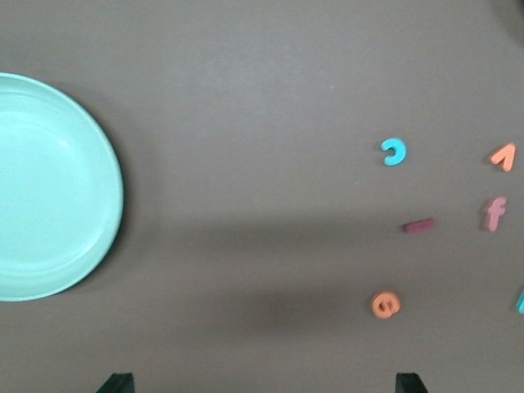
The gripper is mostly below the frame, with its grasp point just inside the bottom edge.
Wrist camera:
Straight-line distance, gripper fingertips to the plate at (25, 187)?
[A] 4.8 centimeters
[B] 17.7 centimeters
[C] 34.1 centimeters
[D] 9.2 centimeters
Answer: C
